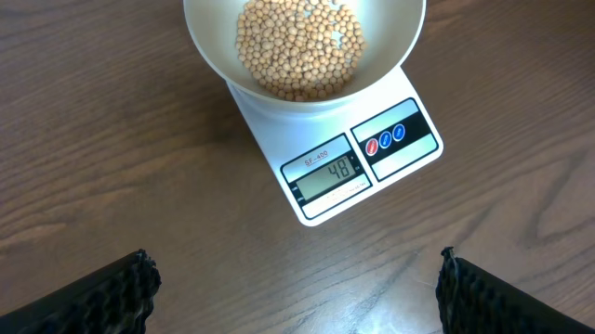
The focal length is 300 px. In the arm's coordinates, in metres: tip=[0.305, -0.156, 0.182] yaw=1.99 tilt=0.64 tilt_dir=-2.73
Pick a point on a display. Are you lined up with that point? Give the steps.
Display: pixel (337, 171)
Spot straight below the gripper: (297, 241)
Error right in the image ≈ 0.036 m
Error up in the image ≈ 0.063 m
Image right, in the arm's axes = (cos(yaw), sin(yaw)) = (cos(1.99), sin(1.99)) = (-0.407, 0.913)
Image up, in the arm's axes = (-sin(yaw), cos(yaw)) = (-0.913, -0.407)
Move = error right * image right + error up * image up = 0.036 * (-0.407, 0.913) + 0.063 * (-0.913, -0.407) = (-0.072, 0.007) m
New position = tip + move = (0.305, -0.156) + (-0.072, 0.007) = (0.233, -0.149) m
Distance to move = sqrt((-0.072)^2 + 0.007^2) = 0.072 m
Lined up (within 0.02 m)? 0.072 >= 0.02, so no
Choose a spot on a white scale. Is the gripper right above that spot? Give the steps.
White scale: pixel (339, 152)
Spot straight below the gripper: (297, 241)
Error right in the image ≈ 0.037 m
Error up in the image ≈ 0.080 m
Image right, in the arm's axes = (cos(yaw), sin(yaw)) = (cos(1.99), sin(1.99)) = (-0.407, 0.913)
Image up, in the arm's axes = (-sin(yaw), cos(yaw)) = (-0.913, -0.407)
Move = error right * image right + error up * image up = 0.037 * (-0.407, 0.913) + 0.080 * (-0.913, -0.407) = (-0.088, 0.001) m
New position = tip + move = (0.305, -0.156) + (-0.088, 0.001) = (0.217, -0.155) m
Distance to move = sqrt((-0.088)^2 + 0.001^2) = 0.088 m
Lined up (within 0.02 m)? 0.088 >= 0.02, so no
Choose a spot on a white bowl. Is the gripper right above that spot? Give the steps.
White bowl: pixel (391, 18)
Spot straight below the gripper: (297, 241)
Error right in the image ≈ 0.072 m
Error up in the image ≈ 0.176 m
Image right, in the arm's axes = (cos(yaw), sin(yaw)) = (cos(1.99), sin(1.99)) = (-0.407, 0.913)
Image up, in the arm's axes = (-sin(yaw), cos(yaw)) = (-0.913, -0.407)
Move = error right * image right + error up * image up = 0.072 * (-0.407, 0.913) + 0.176 * (-0.913, -0.407) = (-0.190, -0.006) m
New position = tip + move = (0.305, -0.156) + (-0.190, -0.006) = (0.115, -0.162) m
Distance to move = sqrt((-0.190)^2 + (-0.006)^2) = 0.190 m
Lined up (within 0.02 m)? 0.190 >= 0.02, so no
